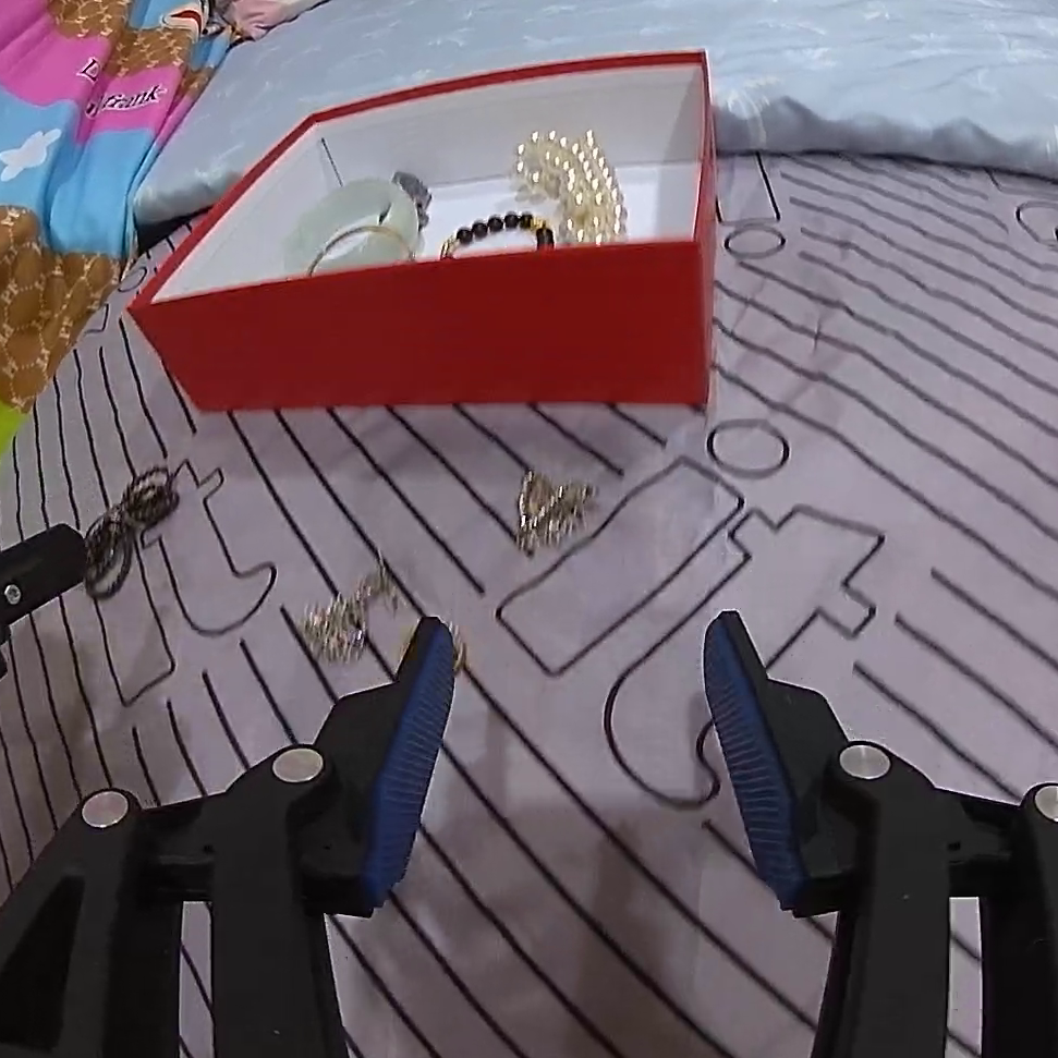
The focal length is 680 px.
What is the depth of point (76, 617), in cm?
21.9
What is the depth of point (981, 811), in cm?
6.6
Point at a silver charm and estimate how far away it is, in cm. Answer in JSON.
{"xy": [552, 510], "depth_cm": 21.0}
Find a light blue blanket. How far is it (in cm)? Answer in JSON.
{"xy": [855, 24], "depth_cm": 37.7}
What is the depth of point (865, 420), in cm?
20.8
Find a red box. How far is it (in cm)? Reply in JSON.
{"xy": [619, 318], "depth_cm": 20.0}
